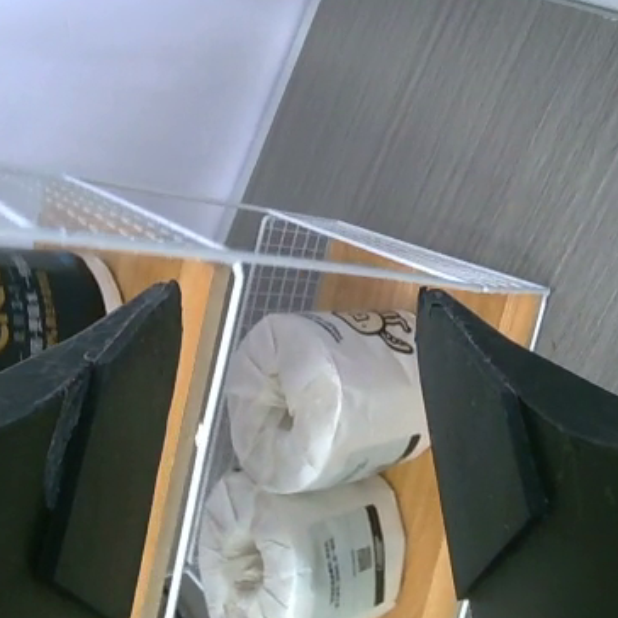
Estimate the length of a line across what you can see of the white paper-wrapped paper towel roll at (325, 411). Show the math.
True size: about 10.4 cm
Edge pixels: (315, 313), (334, 485)
Size in the image = sqrt((334 - 315)^2 + (485 - 313)^2) = 173 px
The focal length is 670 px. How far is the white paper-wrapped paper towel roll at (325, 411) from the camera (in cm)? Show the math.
Distance from the camera = focal length * true size / size in the image = 670 * 10.4 / 173 = 40.3 cm
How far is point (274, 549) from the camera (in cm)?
39.6
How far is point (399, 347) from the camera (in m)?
0.421
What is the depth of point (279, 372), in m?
0.398
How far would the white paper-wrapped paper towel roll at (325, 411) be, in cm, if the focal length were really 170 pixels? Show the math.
Distance from the camera = focal length * true size / size in the image = 170 * 10.4 / 173 = 10.2 cm
